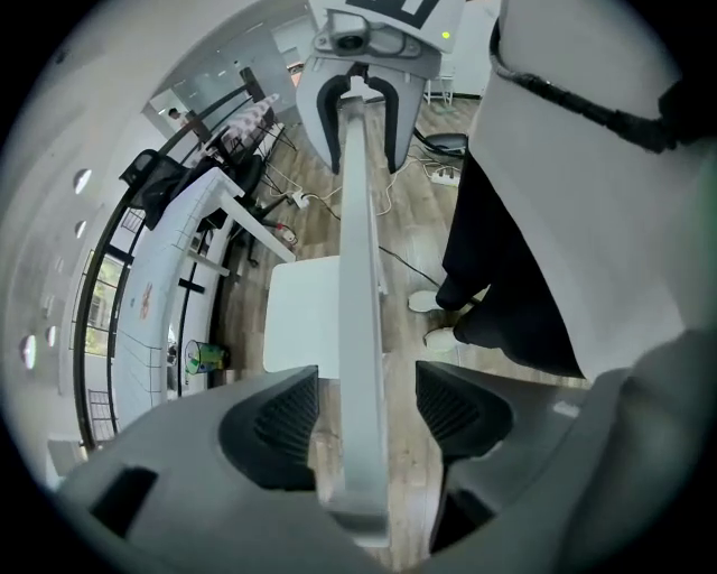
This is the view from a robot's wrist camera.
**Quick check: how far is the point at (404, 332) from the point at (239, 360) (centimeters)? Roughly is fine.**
Estimated: 114 cm.

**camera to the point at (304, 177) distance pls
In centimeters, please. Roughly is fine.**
About 145 cm.

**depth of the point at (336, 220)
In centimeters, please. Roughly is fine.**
118 cm.

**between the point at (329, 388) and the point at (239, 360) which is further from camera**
The point at (239, 360), by depth.

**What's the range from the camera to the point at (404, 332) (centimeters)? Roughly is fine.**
Somewhere near 86 cm.

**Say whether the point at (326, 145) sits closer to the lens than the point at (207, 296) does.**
yes

